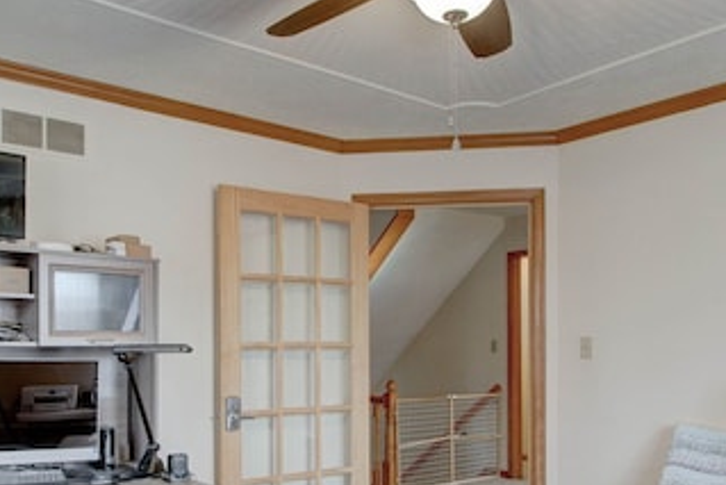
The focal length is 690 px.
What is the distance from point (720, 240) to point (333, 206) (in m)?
2.04

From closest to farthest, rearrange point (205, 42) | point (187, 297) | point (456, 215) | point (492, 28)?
1. point (492, 28)
2. point (205, 42)
3. point (187, 297)
4. point (456, 215)

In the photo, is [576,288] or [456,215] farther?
[456,215]

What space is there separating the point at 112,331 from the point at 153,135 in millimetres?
1150

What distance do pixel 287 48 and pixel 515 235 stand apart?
15.5 feet

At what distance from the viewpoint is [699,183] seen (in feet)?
12.0

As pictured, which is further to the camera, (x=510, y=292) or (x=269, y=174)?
(x=510, y=292)

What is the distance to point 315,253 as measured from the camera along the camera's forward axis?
408cm

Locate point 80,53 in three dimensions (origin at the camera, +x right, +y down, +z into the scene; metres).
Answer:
(-1.24, -0.81, 3.09)

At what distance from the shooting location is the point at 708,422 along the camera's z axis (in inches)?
135

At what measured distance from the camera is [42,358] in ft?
9.26

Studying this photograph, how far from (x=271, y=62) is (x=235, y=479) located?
6.83 ft

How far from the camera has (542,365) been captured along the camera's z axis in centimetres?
415

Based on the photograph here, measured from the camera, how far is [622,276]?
3.93 m

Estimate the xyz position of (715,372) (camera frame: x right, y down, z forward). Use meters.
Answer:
(1.74, 0.66, 3.45)

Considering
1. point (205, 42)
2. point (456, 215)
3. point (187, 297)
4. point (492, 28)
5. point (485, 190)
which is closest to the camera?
point (492, 28)

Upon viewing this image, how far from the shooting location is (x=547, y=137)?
4.31m

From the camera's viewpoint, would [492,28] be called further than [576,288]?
No

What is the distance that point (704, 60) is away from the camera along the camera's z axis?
10.9ft

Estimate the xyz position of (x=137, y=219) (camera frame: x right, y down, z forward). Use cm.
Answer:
(-114, -10, 346)

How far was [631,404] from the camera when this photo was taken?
12.4 ft

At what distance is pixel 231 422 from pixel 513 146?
7.72 ft

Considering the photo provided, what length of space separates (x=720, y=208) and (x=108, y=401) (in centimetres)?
313
